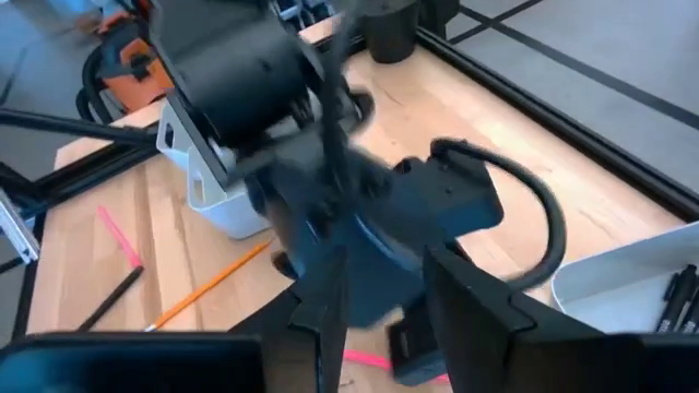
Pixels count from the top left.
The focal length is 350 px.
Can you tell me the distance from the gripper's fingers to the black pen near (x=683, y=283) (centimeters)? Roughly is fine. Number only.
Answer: 34
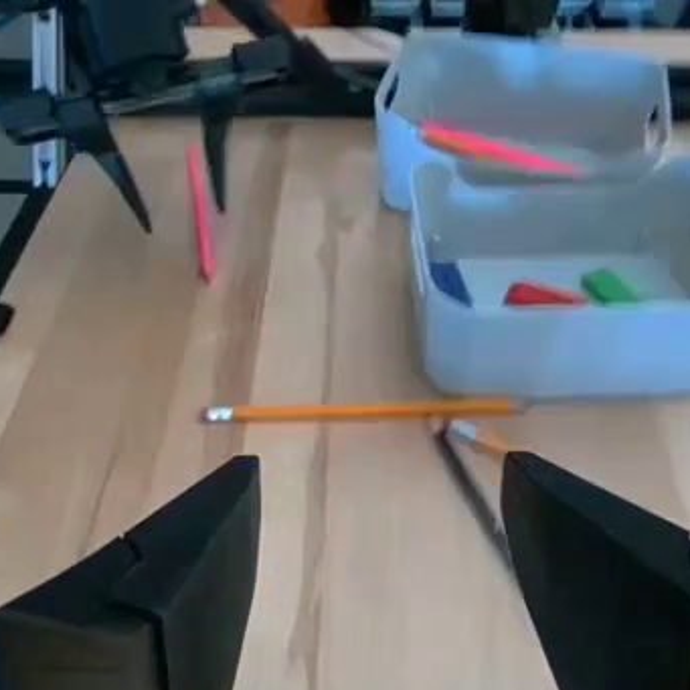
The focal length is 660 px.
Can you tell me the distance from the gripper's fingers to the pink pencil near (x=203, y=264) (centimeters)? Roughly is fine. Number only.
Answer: 37
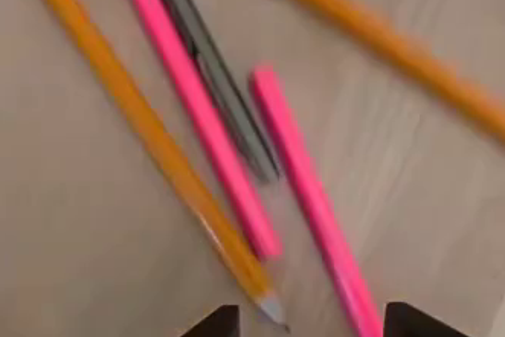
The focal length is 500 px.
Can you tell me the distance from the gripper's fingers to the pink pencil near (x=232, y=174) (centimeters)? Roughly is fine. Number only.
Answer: 6
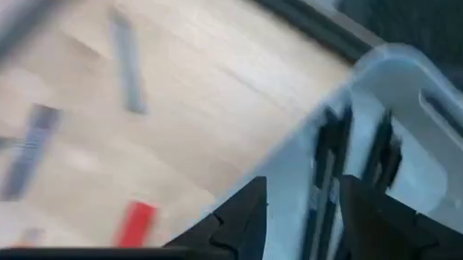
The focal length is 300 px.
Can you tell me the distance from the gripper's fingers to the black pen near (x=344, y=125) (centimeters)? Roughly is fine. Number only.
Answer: 15
